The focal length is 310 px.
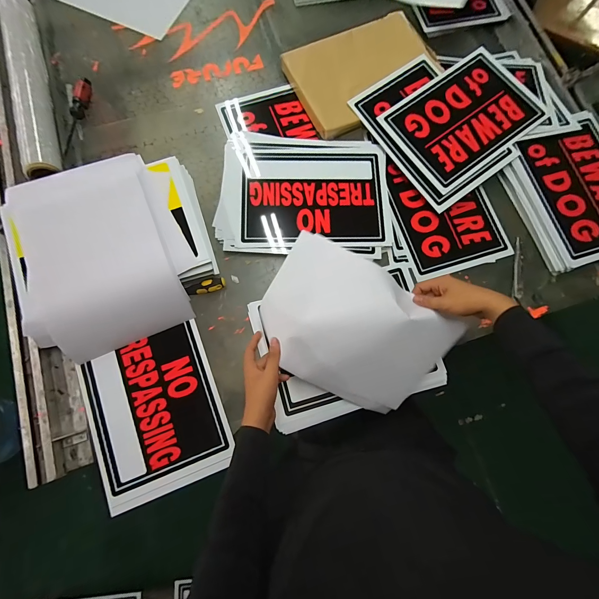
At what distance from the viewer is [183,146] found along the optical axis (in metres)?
0.770

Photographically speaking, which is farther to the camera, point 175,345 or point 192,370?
point 175,345

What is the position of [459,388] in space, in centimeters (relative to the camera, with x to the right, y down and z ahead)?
(79.3, 43.9, 151.2)

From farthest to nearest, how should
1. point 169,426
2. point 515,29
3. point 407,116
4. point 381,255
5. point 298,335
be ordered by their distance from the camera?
point 515,29
point 407,116
point 381,255
point 169,426
point 298,335

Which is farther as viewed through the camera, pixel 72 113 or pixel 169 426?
pixel 72 113

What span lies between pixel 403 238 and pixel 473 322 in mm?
255

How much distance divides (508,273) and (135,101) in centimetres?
101.4

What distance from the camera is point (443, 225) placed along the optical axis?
728mm

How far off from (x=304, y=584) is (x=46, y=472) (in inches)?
20.63

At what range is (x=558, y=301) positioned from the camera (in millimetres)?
708

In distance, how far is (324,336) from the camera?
0.552 metres

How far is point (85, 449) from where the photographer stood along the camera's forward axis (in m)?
0.592

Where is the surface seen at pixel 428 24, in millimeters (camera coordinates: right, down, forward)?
(372, -794, 881)

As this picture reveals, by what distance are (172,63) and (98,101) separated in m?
0.218

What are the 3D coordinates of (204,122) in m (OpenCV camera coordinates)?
(-0.244, -0.455, 0.784)

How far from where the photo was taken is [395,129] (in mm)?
753

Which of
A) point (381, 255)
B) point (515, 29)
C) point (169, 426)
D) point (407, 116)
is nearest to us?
point (169, 426)

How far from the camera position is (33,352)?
602mm

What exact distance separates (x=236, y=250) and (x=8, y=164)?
564 millimetres

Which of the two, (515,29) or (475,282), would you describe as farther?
(515,29)

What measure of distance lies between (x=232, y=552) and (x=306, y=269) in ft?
1.359

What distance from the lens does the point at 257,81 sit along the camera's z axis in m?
0.812

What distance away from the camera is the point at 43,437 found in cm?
56.7
